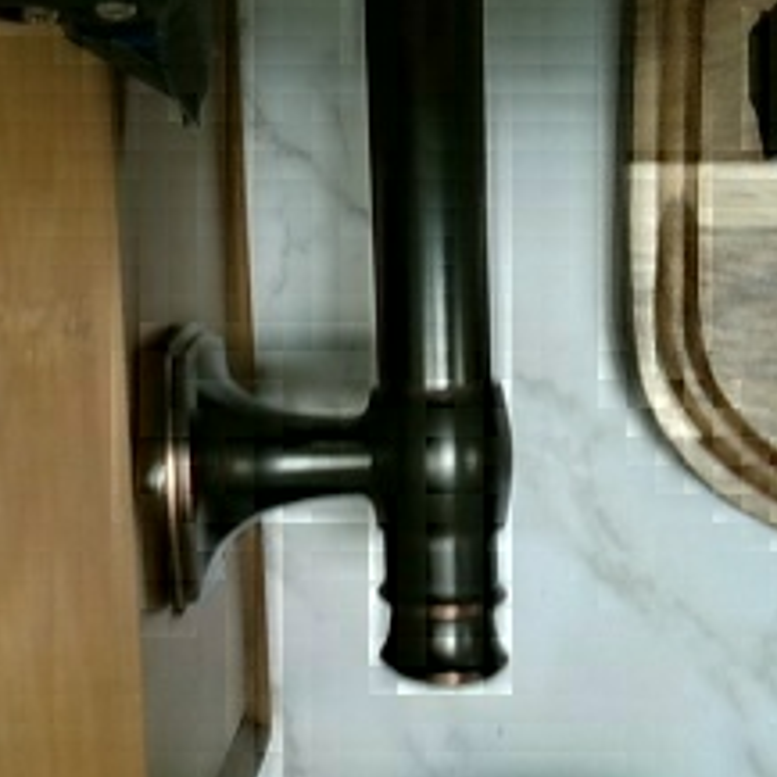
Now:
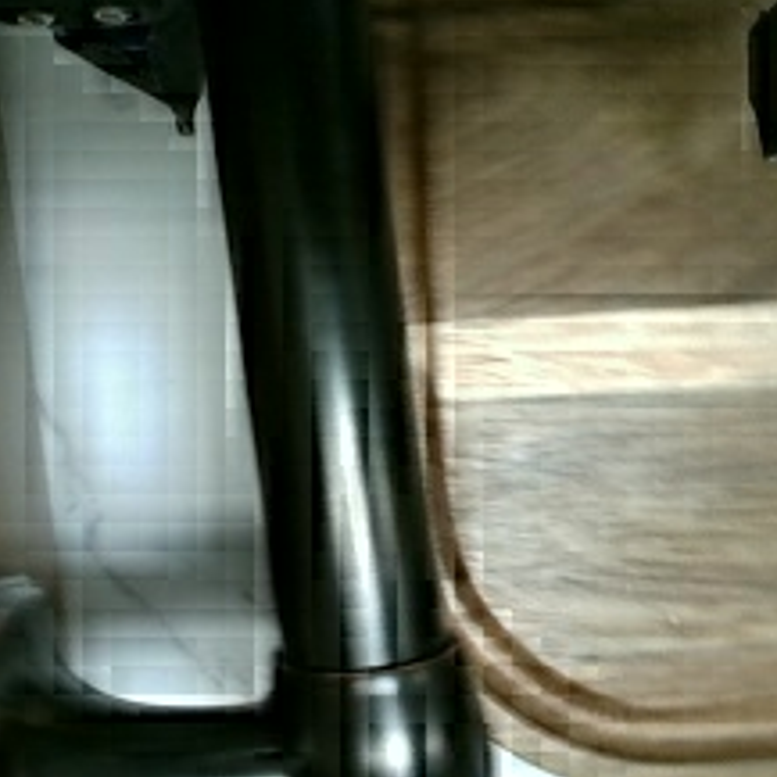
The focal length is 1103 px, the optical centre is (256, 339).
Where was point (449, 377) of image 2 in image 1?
[708, 208]
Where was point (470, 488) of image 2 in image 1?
[718, 297]
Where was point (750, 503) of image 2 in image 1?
out of view
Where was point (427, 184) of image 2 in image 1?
[703, 50]
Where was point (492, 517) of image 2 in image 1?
[732, 321]
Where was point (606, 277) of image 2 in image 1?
out of view
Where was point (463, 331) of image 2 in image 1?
[721, 171]
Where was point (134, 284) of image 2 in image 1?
hidden
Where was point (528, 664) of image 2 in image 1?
[749, 438]
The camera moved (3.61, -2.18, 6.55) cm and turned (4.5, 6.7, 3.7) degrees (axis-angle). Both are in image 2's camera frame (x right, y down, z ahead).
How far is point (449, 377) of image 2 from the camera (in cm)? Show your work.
Same point in image 1: (708, 208)
Lens distortion: small
Corrected for the turn = (708, 208) rotated by (-4.5, -6.7, -3.7) degrees = (555, 275)
Disparity in x = 555 - 449 = 106 px
Pixels from centre = 555 - 256 = 299 px
Depth = (focal length * move right - pixels from centre * move ahead) / disparity = (1103 * 3.61 - 299 * 6.55) / 106 = (3981.83 - 1958.45) / 106 = 2023.38 / 106 = 19.1 cm
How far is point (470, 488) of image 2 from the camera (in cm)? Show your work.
Same point in image 1: (718, 297)
Lens distortion: small
Corrected for the turn = (718, 297) rotated by (-4.5, -6.7, -3.7) degrees = (572, 359)
Disparity in y = 359 - 488 = -129 px
Pixels from centre = 359 - 339 = 20 px
Depth = (focal length * move down - pixels from centre * move ahead) / disparity = (1103 * (-2.18) - 20 * 6.55) / (-129) = (-2404.54 - 131) / (-129) = -2535.54 / (-129) = 19.7 cm
